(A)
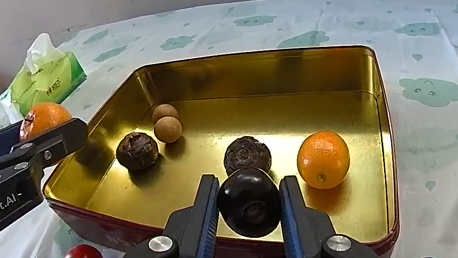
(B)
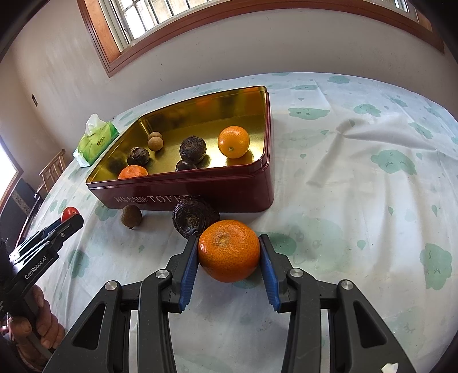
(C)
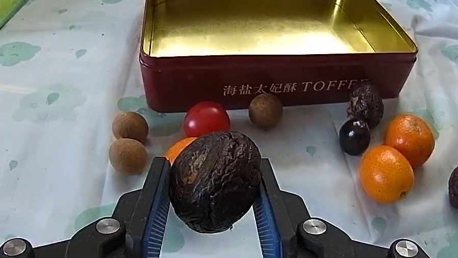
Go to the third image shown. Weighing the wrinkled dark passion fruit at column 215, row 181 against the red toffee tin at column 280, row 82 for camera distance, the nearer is the wrinkled dark passion fruit.
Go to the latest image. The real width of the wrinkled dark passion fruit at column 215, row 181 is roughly 3.1 cm.
